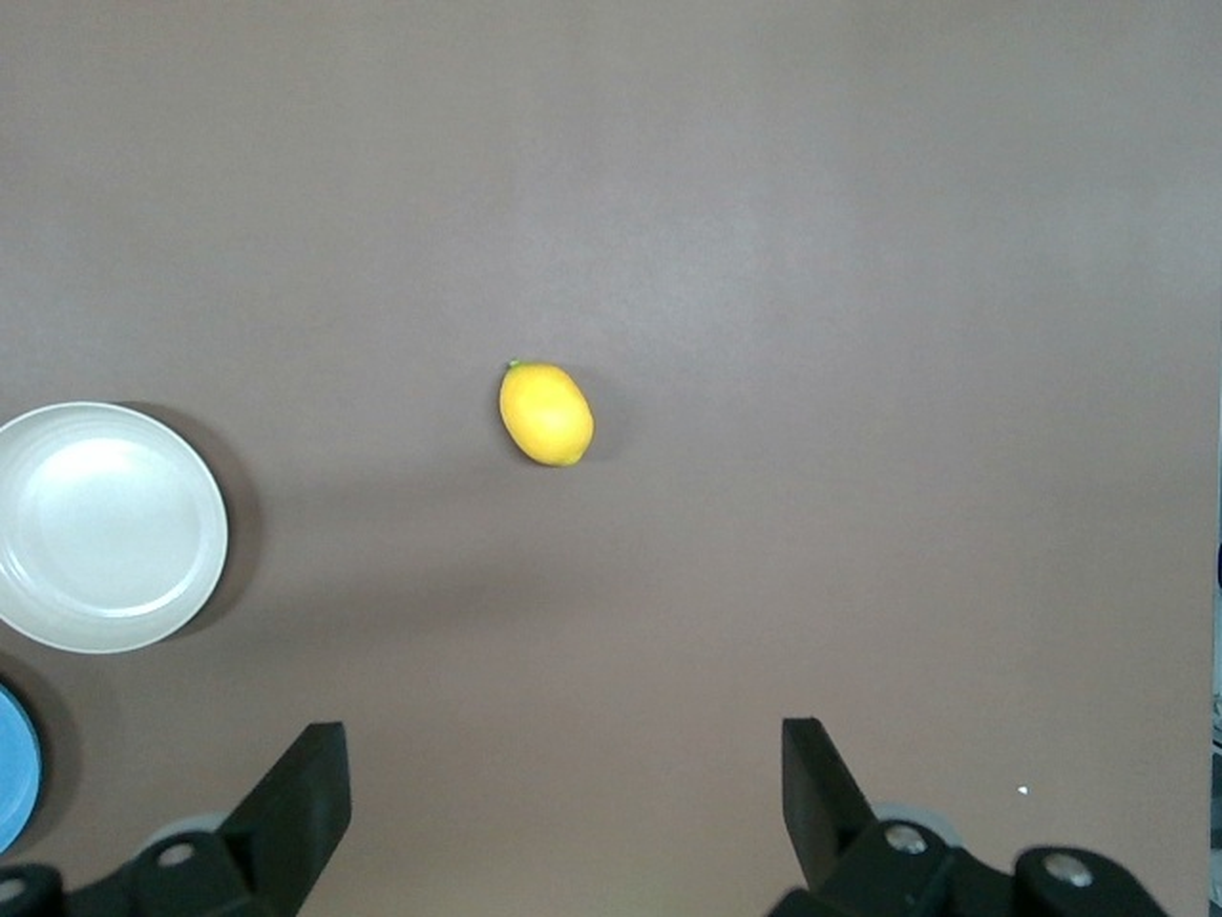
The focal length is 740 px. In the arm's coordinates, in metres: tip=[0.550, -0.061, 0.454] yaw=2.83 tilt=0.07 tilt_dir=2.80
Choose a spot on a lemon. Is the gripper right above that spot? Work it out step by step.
Lemon: pixel (545, 409)
Where the gripper would land: (558, 469)
Error right in the picture ≈ -0.009 m
Error up in the picture ≈ 0.053 m
Picture right, in the arm's axes = (cos(yaw), sin(yaw)) = (cos(2.83), sin(2.83)) = (-0.952, 0.307)
Picture up, in the arm's axes = (-sin(yaw), cos(yaw)) = (-0.307, -0.952)
Move = error right * picture right + error up * picture up = -0.009 * (-0.952, 0.307) + 0.053 * (-0.307, -0.952) = (-0.008, -0.053) m
New position = tip + move = (0.550, -0.061) + (-0.008, -0.053) = (0.542, -0.114) m
Length of the move = sqrt((-0.008)^2 + (-0.053)^2) = 0.054 m
Lined up (within 0.02 m)? 0.054 >= 0.02, so no
